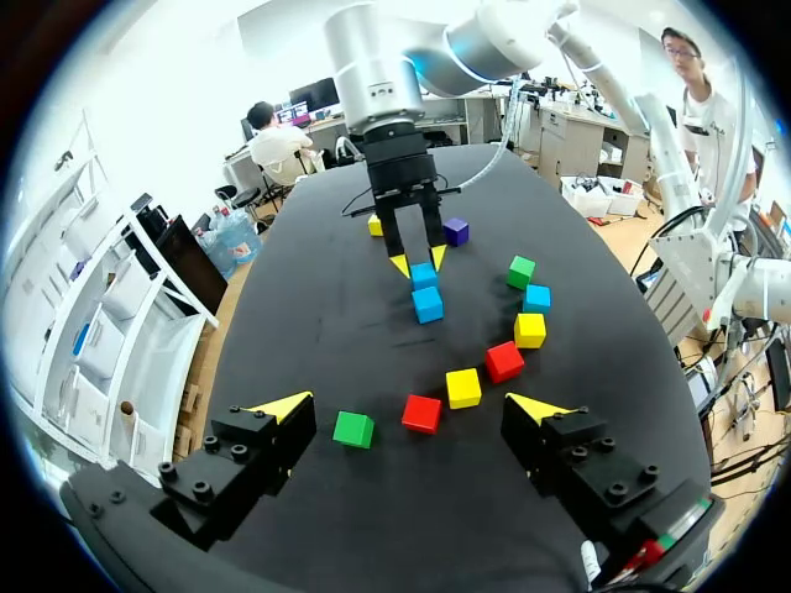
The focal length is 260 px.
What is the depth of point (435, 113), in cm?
230.9
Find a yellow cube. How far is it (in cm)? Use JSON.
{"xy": [462, 382], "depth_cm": 23.9}
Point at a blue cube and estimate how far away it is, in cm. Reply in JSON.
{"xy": [427, 299], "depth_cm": 31.0}
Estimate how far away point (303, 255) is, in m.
0.46
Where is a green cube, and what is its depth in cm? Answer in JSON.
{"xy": [352, 426], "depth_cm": 22.4}
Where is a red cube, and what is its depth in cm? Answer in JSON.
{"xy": [503, 358], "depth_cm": 24.7}
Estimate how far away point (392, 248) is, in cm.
32.3
